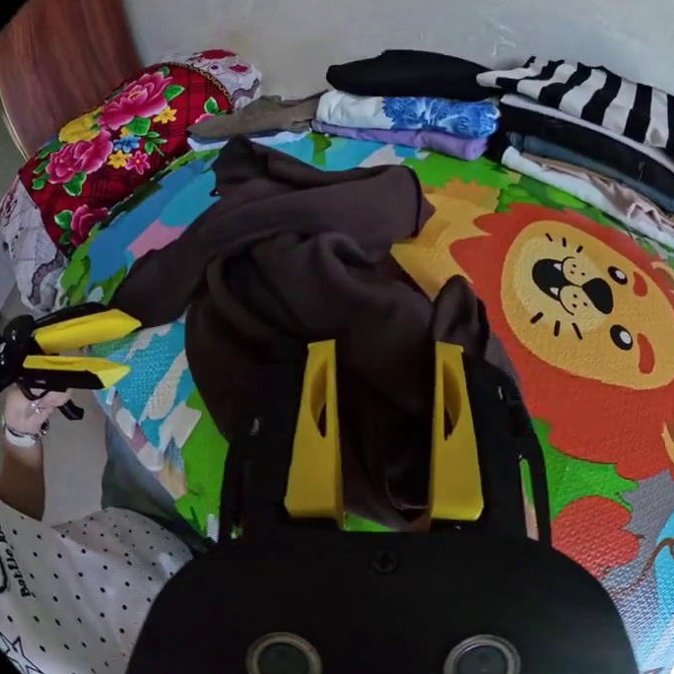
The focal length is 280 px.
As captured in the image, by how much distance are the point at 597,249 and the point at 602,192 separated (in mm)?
179

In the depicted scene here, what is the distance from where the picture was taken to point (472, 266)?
329 mm

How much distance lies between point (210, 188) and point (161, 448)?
60.4cm

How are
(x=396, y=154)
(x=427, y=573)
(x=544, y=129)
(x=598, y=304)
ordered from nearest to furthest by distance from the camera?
(x=427, y=573) < (x=598, y=304) < (x=544, y=129) < (x=396, y=154)

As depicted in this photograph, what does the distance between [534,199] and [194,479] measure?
0.676m

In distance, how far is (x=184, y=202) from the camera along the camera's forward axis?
61.2 cm

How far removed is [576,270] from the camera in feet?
0.962

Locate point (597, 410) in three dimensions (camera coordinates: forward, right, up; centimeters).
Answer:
(19.8, 26.8, -7.5)

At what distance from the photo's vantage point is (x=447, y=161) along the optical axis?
1.645ft

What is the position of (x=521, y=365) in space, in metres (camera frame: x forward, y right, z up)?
(0.246, 0.191, -0.028)

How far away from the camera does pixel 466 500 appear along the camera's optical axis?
0.055m

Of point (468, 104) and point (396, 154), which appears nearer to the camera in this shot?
point (468, 104)

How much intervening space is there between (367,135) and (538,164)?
0.404 meters

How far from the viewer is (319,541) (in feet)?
0.158

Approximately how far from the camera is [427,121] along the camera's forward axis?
1.502 ft

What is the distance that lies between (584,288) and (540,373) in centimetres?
16.9

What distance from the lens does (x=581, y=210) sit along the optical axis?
14.47 inches

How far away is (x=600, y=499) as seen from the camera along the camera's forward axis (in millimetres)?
155

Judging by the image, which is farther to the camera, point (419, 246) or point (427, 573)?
point (419, 246)

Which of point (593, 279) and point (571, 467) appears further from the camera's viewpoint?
point (593, 279)

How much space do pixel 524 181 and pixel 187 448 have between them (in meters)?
0.719

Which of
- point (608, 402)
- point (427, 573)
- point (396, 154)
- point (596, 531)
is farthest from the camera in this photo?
point (396, 154)

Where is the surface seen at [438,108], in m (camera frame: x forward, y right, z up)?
(0.431, 0.182, 0.468)
